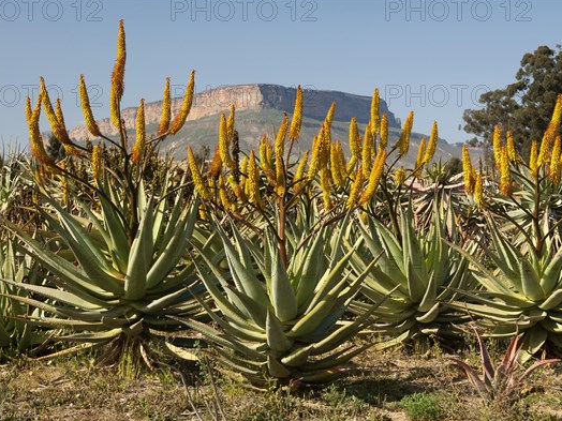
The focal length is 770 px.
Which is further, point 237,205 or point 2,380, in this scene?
point 237,205

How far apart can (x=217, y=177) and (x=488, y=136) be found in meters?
52.0

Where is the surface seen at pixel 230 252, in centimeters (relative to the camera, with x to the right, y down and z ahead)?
(-38, 31, 581)

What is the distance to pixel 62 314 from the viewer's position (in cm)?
622

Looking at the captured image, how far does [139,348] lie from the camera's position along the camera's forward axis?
659cm

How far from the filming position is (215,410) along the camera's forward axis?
5564 mm

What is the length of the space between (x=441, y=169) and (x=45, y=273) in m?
11.5

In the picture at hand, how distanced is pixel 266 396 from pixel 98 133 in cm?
239

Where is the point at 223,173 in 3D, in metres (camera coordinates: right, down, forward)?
(-0.67, -0.44, 8.99)

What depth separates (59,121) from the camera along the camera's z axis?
602 centimetres

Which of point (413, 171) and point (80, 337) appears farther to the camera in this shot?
point (413, 171)

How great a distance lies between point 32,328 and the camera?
7.36 m

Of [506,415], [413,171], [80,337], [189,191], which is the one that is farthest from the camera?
[189,191]

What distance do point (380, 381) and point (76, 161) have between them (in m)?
5.24

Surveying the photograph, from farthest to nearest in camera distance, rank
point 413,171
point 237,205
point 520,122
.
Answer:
point 520,122
point 237,205
point 413,171

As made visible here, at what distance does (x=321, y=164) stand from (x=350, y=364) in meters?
1.64

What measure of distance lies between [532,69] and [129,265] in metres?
51.4

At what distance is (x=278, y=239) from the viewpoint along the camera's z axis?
6039mm

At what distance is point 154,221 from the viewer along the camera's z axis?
6.93 meters

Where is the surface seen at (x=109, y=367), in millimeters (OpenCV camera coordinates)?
(-1460, 1346, 6589)

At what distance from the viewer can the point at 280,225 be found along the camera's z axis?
20.5 ft

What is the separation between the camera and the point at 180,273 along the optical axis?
6.67m
